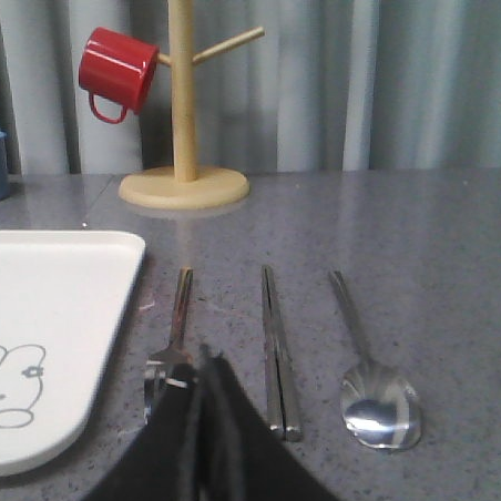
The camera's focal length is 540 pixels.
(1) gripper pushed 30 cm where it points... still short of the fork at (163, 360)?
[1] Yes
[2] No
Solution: [2] No
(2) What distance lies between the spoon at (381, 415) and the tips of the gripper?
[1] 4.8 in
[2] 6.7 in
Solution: [2] 6.7 in
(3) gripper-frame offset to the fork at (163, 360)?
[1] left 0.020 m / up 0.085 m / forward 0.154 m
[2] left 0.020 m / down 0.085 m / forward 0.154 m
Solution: [2] left 0.020 m / down 0.085 m / forward 0.154 m
